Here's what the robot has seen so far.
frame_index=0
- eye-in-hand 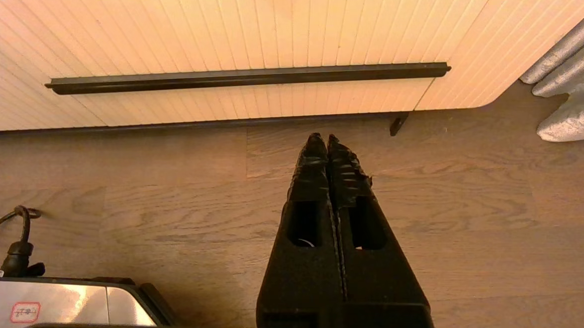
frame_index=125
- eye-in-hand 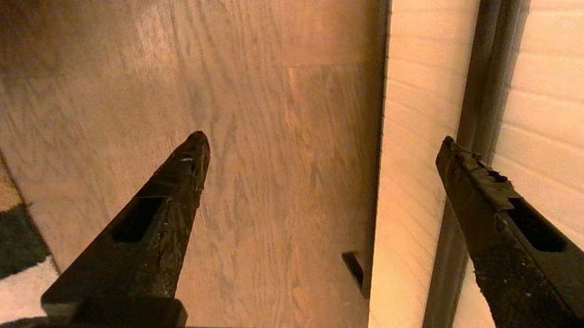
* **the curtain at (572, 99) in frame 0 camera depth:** 72.3 centimeters
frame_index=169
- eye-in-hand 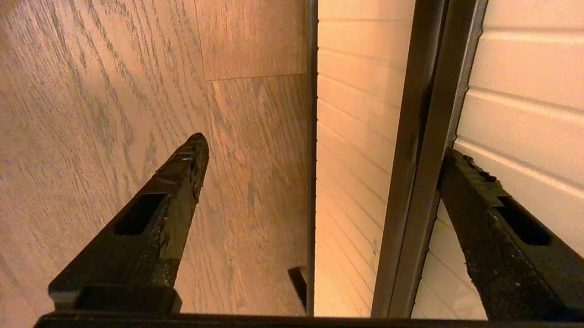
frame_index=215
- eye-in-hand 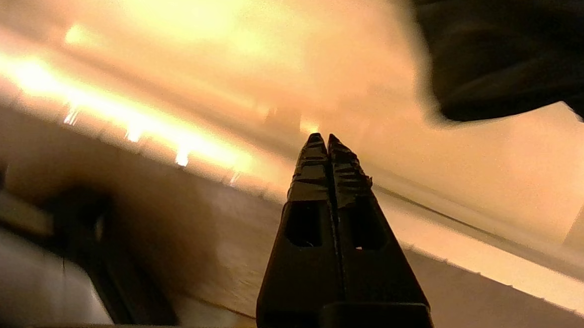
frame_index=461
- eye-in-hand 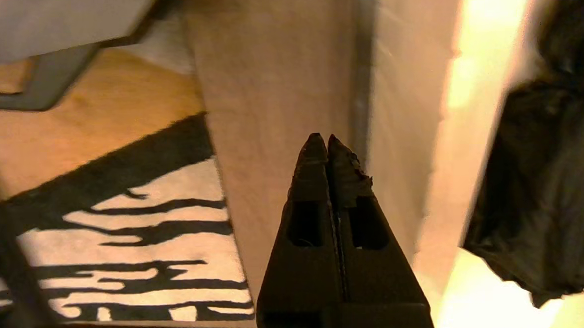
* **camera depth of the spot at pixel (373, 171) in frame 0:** 72.8 centimeters
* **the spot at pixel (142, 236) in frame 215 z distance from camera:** 62.4 centimeters
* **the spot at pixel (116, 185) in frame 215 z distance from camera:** 61.5 centimeters
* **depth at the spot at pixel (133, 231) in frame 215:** 62.4 centimeters
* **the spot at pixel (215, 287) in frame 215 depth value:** 61.7 centimeters
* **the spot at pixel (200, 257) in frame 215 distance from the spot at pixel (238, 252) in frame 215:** 7.5 centimeters
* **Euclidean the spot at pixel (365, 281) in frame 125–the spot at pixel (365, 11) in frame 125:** 39.5 centimeters
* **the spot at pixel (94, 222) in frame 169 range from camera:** 37.5 centimeters
